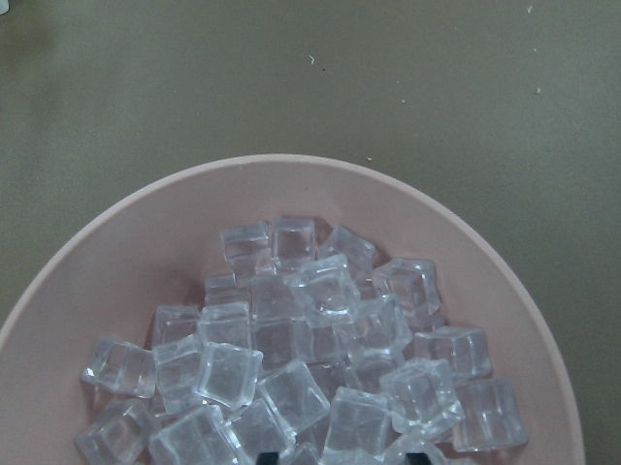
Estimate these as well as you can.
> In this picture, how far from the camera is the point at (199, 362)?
19.1cm.
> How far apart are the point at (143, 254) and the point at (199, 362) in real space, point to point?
5.2cm.
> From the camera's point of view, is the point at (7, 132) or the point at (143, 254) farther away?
The point at (7, 132).
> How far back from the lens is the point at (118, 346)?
20.0cm.
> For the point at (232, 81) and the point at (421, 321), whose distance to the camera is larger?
The point at (232, 81).
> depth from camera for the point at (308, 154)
28.8cm.
